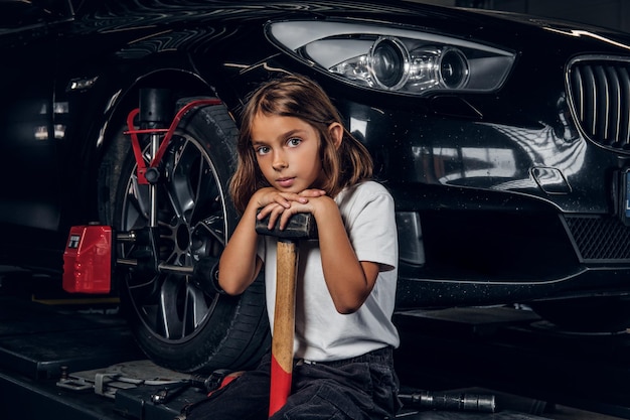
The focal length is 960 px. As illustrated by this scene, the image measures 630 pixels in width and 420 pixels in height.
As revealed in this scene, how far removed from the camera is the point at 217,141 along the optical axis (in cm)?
241

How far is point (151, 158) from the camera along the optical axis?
8.73 feet

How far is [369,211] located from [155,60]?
105 centimetres

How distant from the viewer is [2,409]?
104 inches

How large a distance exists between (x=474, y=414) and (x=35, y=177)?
1.77 m

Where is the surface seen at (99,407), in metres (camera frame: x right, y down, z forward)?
(-0.51, 0.47, 2.28)

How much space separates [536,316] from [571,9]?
269 inches

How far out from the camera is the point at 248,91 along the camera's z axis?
2297 mm

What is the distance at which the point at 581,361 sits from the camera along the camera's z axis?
294 centimetres

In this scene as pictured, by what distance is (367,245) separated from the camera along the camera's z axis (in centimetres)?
174

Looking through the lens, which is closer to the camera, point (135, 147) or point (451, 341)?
point (135, 147)

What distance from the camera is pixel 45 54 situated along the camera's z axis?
10.5 feet

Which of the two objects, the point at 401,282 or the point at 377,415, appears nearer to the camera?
the point at 377,415

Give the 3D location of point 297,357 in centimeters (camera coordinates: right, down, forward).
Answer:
(-3, 28, 184)

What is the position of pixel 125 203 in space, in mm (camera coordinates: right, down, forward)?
(-553, -18, 2787)

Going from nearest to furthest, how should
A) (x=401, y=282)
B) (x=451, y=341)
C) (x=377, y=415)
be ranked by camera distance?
(x=377, y=415) → (x=401, y=282) → (x=451, y=341)

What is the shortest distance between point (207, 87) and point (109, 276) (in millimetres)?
605

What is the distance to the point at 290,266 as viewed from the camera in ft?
5.77

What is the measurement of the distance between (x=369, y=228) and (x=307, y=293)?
0.19 m

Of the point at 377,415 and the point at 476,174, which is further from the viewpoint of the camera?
the point at 476,174

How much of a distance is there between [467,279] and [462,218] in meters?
0.15

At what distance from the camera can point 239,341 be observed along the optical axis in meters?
2.34

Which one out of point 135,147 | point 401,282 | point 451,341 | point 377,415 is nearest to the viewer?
point 377,415
